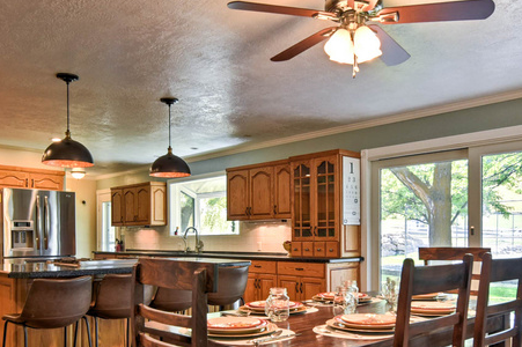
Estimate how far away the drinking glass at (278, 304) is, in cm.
189.7
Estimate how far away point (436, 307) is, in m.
2.17
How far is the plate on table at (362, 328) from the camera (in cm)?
180.0
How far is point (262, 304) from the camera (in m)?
2.22
